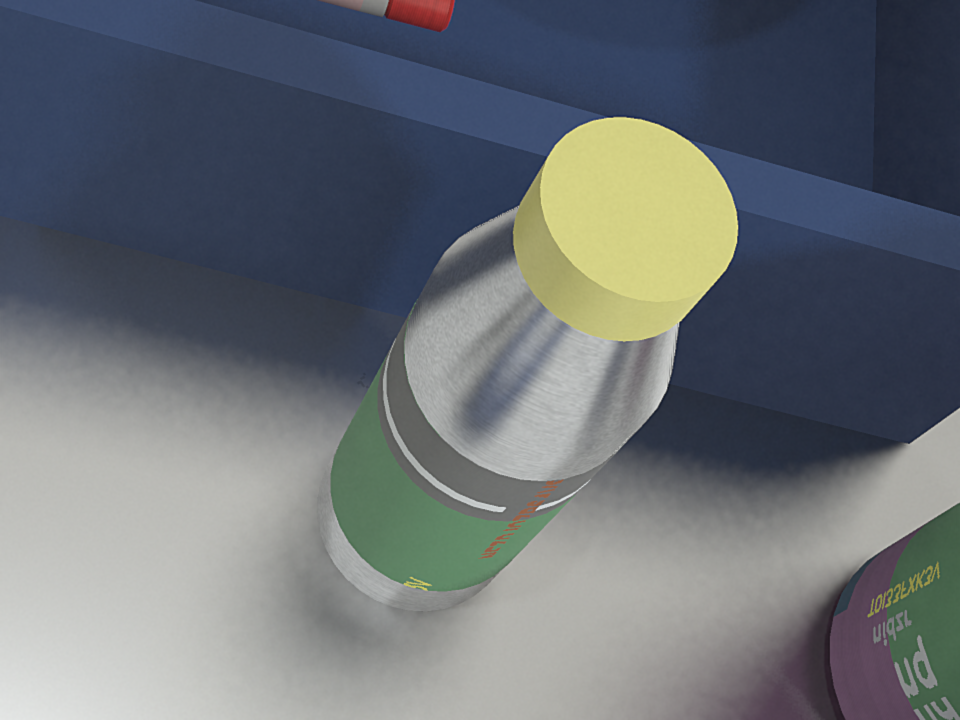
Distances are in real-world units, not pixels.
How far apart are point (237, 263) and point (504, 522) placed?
0.101 meters

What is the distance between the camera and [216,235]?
0.341 m

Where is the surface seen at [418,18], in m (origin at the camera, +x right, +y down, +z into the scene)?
(-0.013, -0.073, 0.340)

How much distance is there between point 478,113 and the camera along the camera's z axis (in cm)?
29.9

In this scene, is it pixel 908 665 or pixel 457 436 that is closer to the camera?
pixel 457 436

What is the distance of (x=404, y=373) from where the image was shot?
0.879 ft

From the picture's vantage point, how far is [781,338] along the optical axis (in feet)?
1.143

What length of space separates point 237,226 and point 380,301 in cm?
3.9

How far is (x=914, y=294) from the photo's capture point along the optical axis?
1.067 ft

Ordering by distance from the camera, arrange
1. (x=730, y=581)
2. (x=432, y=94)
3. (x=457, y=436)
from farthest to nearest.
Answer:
(x=730, y=581) → (x=432, y=94) → (x=457, y=436)

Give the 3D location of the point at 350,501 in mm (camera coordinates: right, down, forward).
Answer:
(-25, 28, 311)

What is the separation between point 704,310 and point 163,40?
0.128 meters

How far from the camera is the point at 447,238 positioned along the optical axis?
329mm

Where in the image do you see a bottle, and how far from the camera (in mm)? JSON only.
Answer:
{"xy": [525, 364], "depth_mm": 241}

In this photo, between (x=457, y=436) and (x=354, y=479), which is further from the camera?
(x=354, y=479)

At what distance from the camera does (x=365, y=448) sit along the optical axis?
0.295m

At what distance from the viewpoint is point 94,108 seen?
30.4 centimetres

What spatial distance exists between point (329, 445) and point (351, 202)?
0.055 metres
